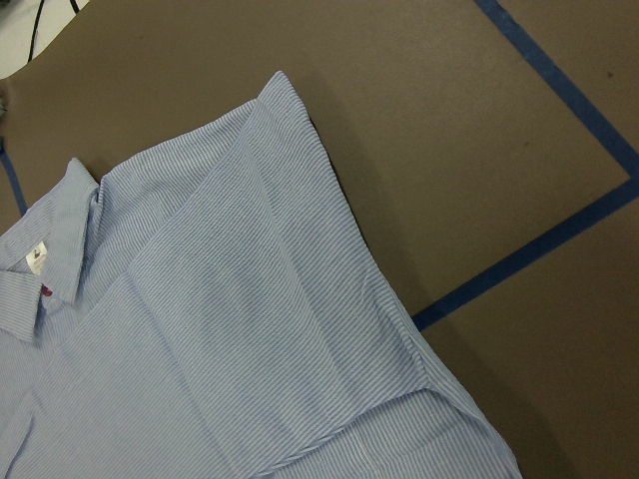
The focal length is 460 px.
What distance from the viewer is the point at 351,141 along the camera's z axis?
0.304 meters

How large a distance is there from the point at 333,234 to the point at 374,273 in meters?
0.035

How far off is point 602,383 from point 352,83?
0.228 m

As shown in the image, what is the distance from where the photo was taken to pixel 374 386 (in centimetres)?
27.0

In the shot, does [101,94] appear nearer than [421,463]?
No

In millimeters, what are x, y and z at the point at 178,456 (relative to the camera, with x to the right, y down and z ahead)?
(-99, 153, 322)

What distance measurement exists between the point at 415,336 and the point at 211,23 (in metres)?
0.285

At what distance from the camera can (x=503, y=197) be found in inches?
10.35

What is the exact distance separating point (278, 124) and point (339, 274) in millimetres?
112

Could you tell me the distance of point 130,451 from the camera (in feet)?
1.116

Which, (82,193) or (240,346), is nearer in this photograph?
(240,346)

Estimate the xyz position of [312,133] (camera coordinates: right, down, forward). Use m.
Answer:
(-0.006, -0.068, 0.301)

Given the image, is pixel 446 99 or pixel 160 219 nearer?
pixel 446 99

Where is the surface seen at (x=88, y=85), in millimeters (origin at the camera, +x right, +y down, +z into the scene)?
(-207, -136, 411)

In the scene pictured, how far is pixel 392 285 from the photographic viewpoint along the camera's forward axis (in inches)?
11.11

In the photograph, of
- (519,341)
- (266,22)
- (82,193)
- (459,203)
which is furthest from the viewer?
(82,193)

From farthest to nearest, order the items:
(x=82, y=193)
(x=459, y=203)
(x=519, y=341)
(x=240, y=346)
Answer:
(x=82, y=193) → (x=240, y=346) → (x=459, y=203) → (x=519, y=341)

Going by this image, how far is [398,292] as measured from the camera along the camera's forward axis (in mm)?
280

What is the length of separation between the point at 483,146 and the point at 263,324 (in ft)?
0.591

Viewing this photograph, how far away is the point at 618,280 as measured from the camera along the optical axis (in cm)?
23.6

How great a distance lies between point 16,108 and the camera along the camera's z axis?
44.5 centimetres

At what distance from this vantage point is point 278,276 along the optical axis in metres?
0.311

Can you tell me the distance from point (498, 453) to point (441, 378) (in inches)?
1.86
